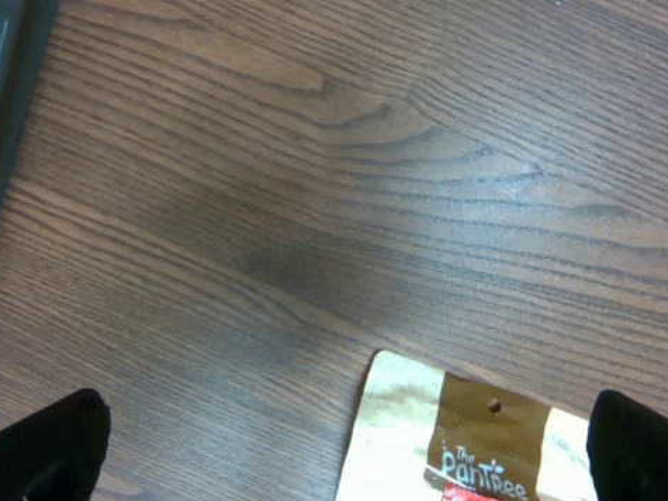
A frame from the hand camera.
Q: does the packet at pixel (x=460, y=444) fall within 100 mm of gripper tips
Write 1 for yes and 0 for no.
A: 0
